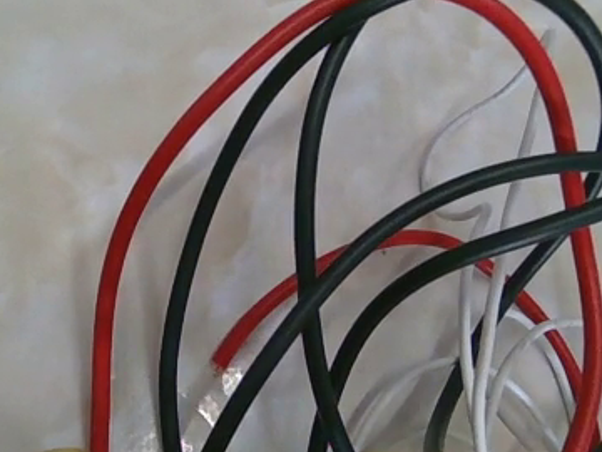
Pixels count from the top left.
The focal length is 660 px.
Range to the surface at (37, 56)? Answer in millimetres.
Depth: 135 millimetres.
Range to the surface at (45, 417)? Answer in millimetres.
Depth: 106 millimetres.
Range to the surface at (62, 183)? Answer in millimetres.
Depth: 125 millimetres.
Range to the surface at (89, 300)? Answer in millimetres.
Depth: 117 millimetres.
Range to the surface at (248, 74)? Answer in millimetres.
Depth: 107 millimetres.
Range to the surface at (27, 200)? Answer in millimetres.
Depth: 121 millimetres.
